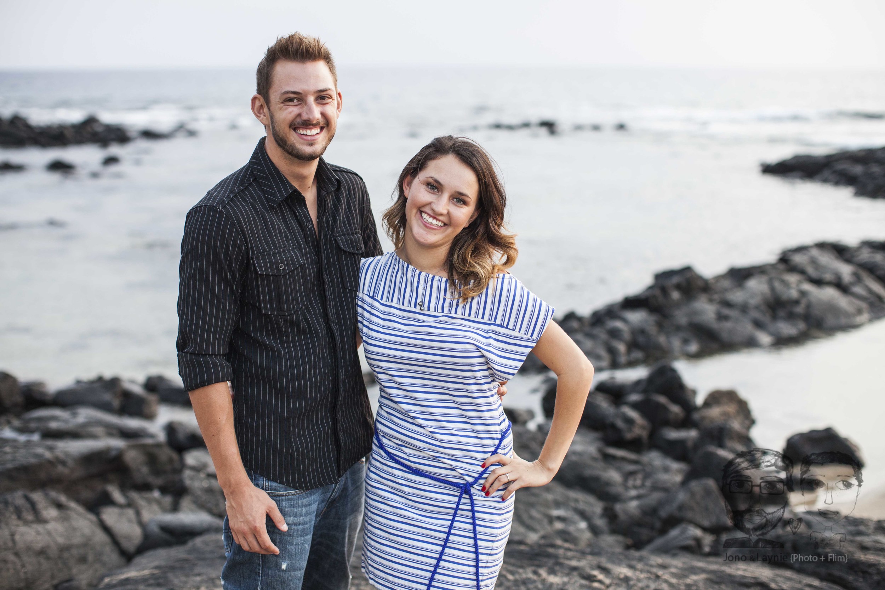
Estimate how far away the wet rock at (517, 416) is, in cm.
747.3
